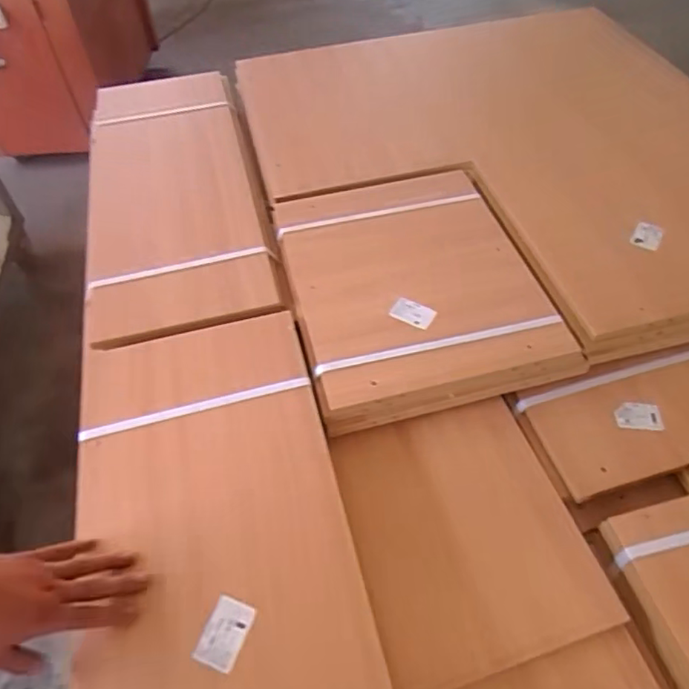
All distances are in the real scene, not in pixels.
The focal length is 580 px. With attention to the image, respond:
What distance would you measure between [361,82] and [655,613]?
1.285 meters

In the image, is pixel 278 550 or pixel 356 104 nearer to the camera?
pixel 278 550

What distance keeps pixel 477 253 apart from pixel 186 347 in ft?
1.533

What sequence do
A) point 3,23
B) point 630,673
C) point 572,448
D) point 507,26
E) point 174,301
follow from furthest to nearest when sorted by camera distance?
1. point 3,23
2. point 507,26
3. point 174,301
4. point 572,448
5. point 630,673

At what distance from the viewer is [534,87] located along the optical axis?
51.61 inches

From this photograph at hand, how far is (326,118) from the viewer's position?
1437 millimetres

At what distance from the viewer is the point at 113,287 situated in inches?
35.43

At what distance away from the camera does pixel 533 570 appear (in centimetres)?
69.6

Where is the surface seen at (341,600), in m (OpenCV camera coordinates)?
(-0.004, 0.281, 0.673)

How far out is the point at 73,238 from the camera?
79.56 inches

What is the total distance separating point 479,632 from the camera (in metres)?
0.666

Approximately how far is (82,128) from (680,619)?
2375mm

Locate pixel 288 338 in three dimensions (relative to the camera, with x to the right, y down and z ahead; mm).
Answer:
(-79, -11, 829)

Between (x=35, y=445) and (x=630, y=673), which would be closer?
(x=630, y=673)

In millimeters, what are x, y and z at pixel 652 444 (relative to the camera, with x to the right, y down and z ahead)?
(407, 130, 785)

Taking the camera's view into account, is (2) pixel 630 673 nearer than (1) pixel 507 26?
Yes

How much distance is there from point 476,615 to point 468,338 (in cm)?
33.9

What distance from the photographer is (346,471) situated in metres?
0.779

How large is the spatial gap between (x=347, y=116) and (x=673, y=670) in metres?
1.270

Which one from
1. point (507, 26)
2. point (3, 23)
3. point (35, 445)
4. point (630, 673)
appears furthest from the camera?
point (3, 23)

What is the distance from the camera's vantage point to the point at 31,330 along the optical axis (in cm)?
180.7

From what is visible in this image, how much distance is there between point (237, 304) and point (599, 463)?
55.1cm

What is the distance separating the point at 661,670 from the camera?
0.653 m
